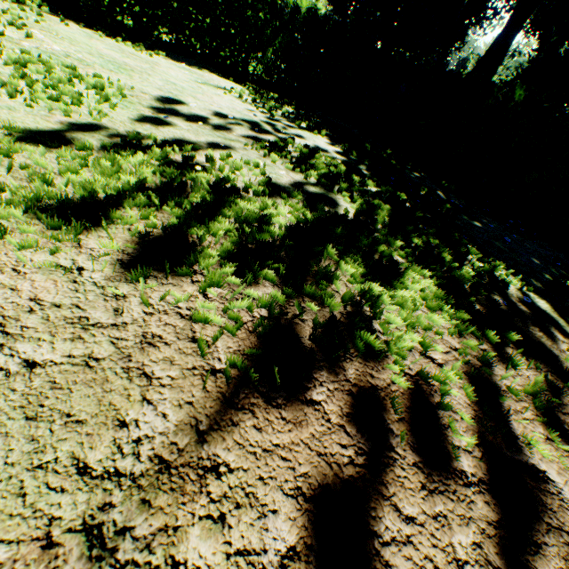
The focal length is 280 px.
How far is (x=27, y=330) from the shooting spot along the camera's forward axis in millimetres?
1153

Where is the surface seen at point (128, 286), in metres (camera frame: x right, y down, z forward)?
(-0.82, 0.01, 1.49)

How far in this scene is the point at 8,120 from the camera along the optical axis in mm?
2389

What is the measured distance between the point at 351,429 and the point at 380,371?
436 mm

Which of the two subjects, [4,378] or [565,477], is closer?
[4,378]

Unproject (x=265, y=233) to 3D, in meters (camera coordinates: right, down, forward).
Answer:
(-0.14, -0.37, 2.08)

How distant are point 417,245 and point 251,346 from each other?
219 centimetres

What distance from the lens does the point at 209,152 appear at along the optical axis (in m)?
2.97

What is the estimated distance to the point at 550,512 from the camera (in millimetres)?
1328

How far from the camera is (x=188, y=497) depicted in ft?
3.06

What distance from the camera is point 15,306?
1.21 m

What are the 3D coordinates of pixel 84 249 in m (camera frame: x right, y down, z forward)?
(-1.11, -0.19, 1.57)

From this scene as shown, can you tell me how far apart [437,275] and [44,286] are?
2.80 meters

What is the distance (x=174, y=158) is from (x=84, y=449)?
2.58m

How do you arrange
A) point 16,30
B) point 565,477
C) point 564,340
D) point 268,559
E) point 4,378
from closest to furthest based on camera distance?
point 268,559, point 4,378, point 565,477, point 564,340, point 16,30

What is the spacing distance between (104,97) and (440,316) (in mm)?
4211

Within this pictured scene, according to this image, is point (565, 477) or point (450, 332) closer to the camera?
point (565, 477)

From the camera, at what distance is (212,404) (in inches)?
46.6

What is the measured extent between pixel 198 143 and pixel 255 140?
1002mm

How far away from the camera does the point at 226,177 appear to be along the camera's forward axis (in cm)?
262

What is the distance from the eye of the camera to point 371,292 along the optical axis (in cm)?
201

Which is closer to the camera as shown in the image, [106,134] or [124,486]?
[124,486]

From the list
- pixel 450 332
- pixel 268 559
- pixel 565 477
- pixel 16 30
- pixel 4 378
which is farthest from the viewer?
pixel 16 30
